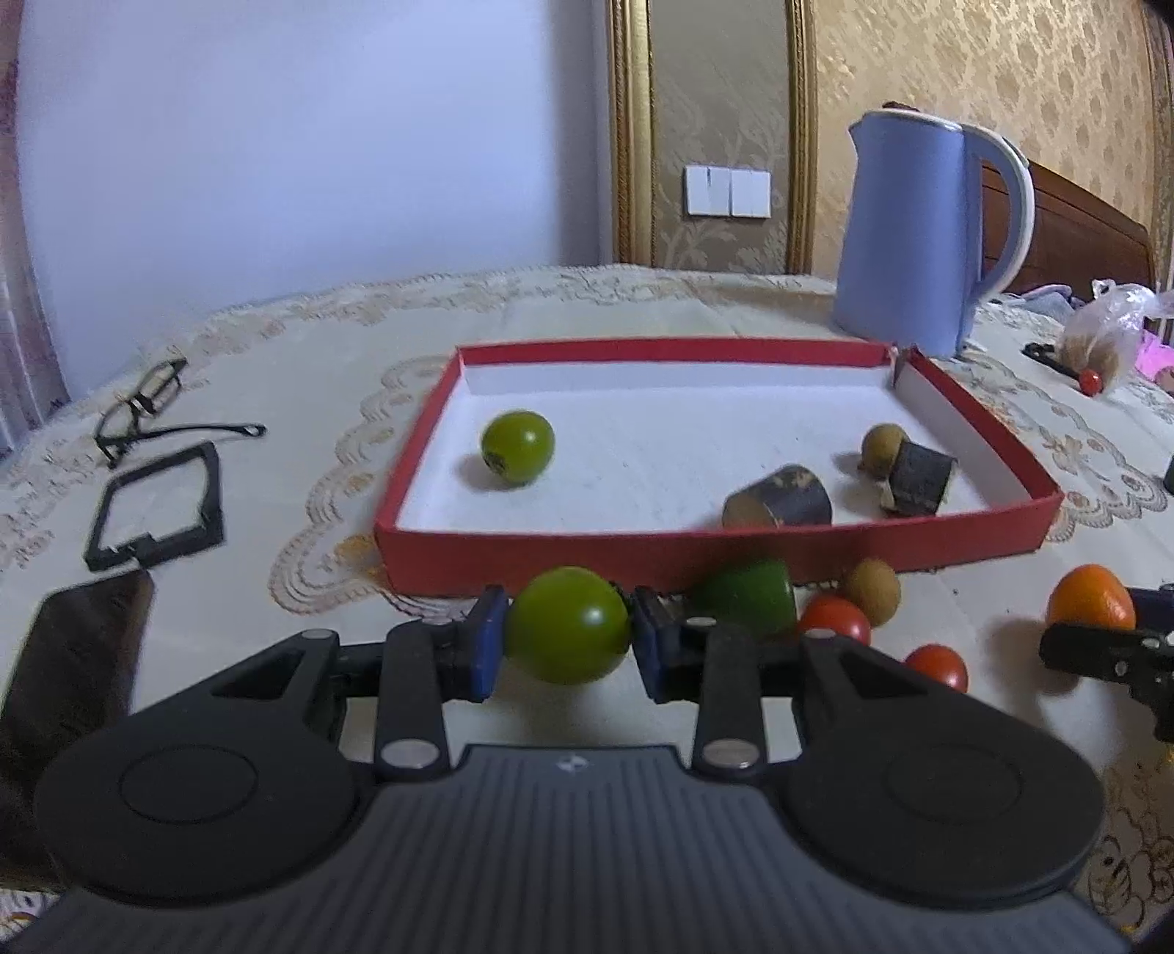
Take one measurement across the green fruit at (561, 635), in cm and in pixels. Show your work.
Real size ≈ 3.0 cm
Opposite edges: (532, 675), (605, 580)
Size in pixels = √((605 − 532)² + (675 − 580)²) = 120 px
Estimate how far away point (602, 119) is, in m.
0.811
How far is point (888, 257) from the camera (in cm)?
41.3
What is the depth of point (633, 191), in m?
0.834
